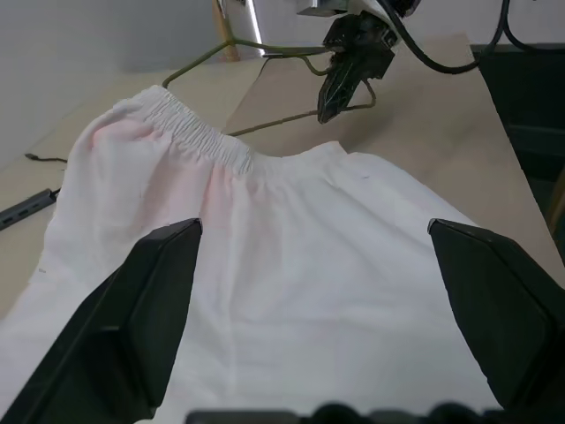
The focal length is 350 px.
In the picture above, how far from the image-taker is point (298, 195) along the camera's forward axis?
14.39 inches

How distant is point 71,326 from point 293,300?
0.233 meters

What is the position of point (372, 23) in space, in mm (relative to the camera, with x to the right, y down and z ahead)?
(88, -182, 333)

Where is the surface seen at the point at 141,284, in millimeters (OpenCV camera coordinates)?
(-26, 14, 66)

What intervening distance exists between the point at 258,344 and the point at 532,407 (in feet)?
0.701

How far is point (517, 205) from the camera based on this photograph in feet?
1.050

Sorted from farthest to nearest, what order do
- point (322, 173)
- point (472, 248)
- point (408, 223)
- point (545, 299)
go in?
point (322, 173) > point (408, 223) > point (472, 248) > point (545, 299)

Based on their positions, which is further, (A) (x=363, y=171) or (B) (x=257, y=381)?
(A) (x=363, y=171)

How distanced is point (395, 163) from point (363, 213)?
3.98 inches

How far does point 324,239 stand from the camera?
0.322 meters

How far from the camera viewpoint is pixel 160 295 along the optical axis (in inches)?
2.78

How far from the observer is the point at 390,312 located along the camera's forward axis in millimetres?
261

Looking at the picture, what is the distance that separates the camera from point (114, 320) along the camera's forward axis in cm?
6.0

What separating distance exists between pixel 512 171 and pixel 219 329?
0.327 m

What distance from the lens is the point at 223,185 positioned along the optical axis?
0.372 meters

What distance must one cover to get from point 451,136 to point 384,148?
82 millimetres

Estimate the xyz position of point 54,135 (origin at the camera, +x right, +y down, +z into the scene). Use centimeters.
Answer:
(-43.9, -14.9, 67.3)

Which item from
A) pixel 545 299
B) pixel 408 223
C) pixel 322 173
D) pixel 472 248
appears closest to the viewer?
pixel 545 299

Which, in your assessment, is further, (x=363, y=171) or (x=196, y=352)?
(x=363, y=171)

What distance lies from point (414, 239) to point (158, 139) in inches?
9.81

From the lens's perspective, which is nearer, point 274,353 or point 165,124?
point 274,353

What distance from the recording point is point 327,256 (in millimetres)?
309

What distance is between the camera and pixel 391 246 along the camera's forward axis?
303 mm
